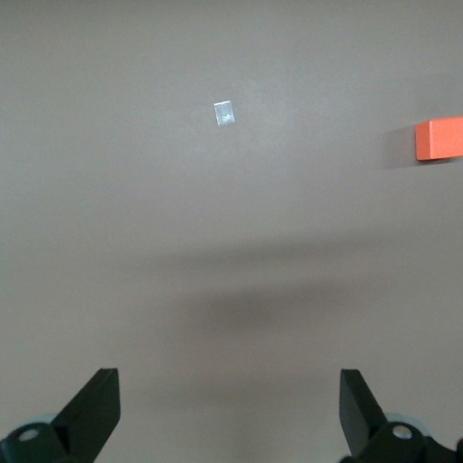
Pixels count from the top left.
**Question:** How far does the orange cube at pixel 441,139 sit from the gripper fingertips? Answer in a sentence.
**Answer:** Right now, the orange cube at pixel 441,139 is 445 mm from the gripper tips.

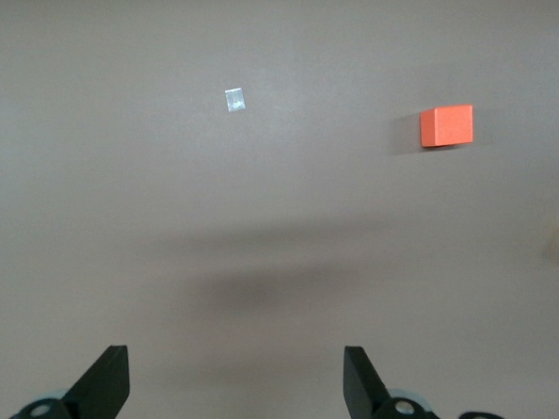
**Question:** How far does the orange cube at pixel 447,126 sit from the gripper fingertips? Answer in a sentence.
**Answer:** Right now, the orange cube at pixel 447,126 is 449 mm from the gripper tips.

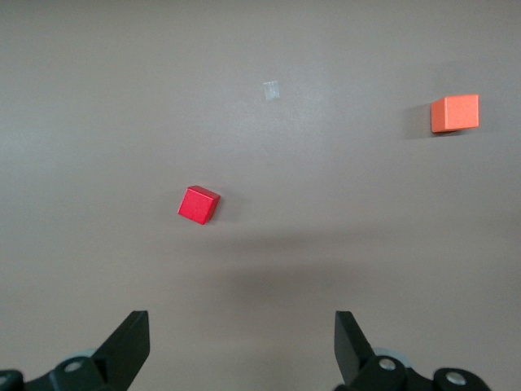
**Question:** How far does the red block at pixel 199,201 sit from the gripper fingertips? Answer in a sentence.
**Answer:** Right now, the red block at pixel 199,201 is 365 mm from the gripper tips.

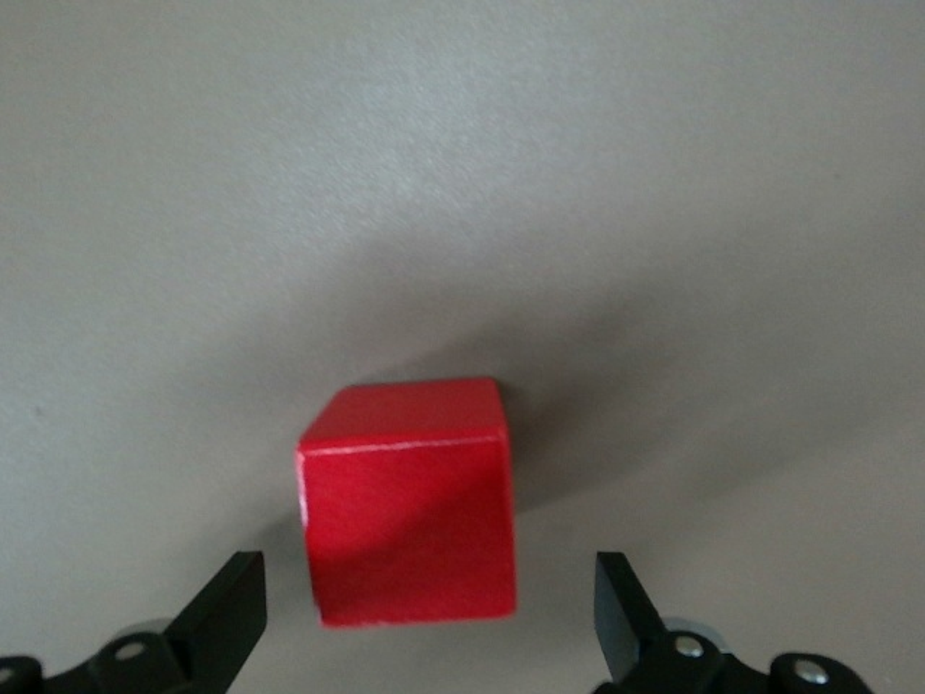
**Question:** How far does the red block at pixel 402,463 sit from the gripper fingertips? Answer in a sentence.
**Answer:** Right now, the red block at pixel 402,463 is 55 mm from the gripper tips.

